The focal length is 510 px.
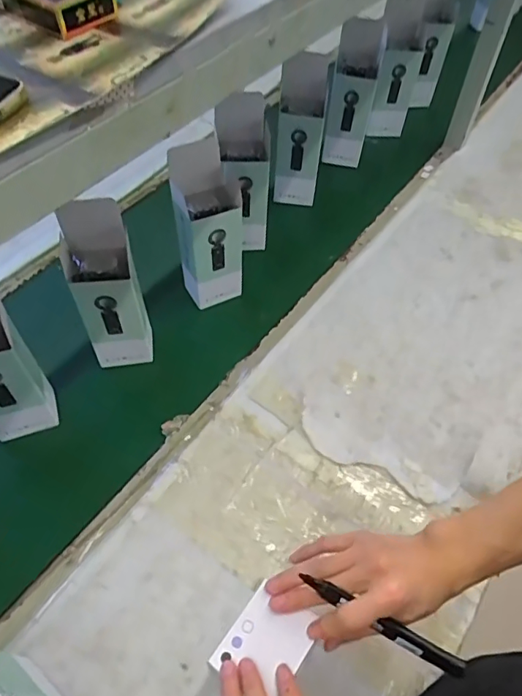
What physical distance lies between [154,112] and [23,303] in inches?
25.62

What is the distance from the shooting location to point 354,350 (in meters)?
0.81

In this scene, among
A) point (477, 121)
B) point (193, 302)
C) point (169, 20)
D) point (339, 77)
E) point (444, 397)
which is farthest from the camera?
point (477, 121)

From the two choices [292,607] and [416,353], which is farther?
[416,353]

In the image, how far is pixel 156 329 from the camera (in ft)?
2.64

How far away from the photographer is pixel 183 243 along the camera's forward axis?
805mm

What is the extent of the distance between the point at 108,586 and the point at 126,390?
0.29 metres

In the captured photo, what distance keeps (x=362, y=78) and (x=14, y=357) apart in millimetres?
797

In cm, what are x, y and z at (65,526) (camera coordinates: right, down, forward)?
(-29.8, 27.2, 77.5)

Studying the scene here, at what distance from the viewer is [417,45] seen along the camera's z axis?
109.8 centimetres

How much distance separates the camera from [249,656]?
40.2 cm

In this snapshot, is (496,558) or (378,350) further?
(378,350)

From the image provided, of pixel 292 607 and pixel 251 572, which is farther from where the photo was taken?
pixel 251 572

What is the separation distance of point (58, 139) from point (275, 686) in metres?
0.43

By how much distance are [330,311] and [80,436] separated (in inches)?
17.46

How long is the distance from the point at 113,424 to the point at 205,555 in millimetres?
271

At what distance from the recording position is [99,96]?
33.5 centimetres

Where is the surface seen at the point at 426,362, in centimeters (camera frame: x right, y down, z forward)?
(26.0, 2.4, 80.0)

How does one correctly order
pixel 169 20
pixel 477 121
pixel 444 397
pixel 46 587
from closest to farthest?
pixel 169 20
pixel 46 587
pixel 444 397
pixel 477 121

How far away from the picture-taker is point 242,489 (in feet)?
2.21

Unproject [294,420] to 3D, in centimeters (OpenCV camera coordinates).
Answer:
(4.9, 10.5, 73.8)

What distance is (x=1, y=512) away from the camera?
29.15 inches

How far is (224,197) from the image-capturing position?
768 millimetres
